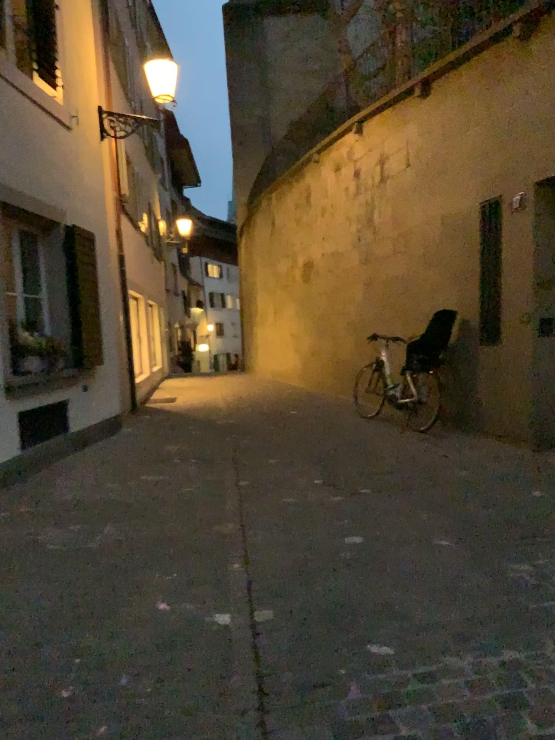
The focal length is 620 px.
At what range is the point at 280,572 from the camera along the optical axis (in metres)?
3.25

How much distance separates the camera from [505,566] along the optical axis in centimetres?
308

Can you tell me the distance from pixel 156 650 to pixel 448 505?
2.30 m

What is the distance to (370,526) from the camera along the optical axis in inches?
151

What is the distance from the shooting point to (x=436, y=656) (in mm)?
2352

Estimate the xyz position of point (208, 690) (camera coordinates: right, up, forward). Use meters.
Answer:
(-0.25, -1.19, 2.22)

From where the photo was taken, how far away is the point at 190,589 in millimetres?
3076

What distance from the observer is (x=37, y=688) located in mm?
2230

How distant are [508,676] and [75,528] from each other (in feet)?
8.86

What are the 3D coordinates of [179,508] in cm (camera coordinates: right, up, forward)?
(-68, -103, 432)

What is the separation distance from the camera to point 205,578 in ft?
10.5

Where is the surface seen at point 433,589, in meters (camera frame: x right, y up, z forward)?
(0.74, -1.07, 2.89)

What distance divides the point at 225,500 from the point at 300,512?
2.02ft

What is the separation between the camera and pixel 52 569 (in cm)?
330

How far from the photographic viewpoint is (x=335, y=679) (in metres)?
2.26
